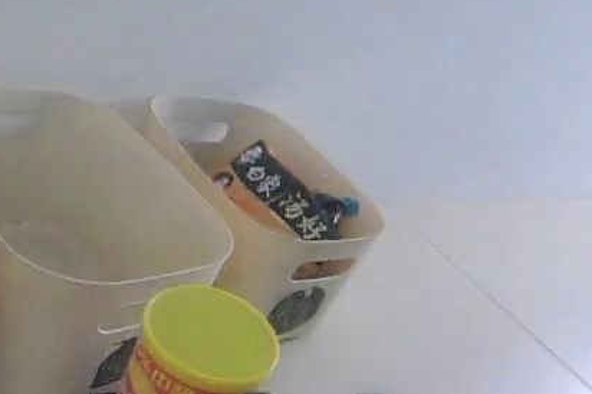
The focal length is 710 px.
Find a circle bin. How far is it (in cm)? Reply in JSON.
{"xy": [259, 272], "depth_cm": 60.8}
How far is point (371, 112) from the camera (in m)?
0.92
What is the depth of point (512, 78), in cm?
103.9
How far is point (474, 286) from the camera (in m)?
0.98
